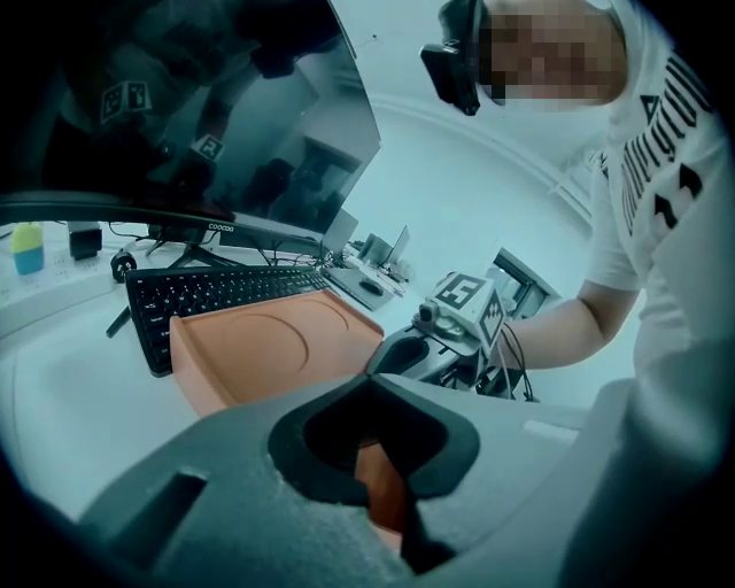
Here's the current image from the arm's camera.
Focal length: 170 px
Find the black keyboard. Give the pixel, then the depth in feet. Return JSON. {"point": [219, 294], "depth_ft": 0.7}
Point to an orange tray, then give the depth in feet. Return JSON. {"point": [264, 338], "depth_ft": 0.5}
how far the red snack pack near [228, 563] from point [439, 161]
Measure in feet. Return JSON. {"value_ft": null}
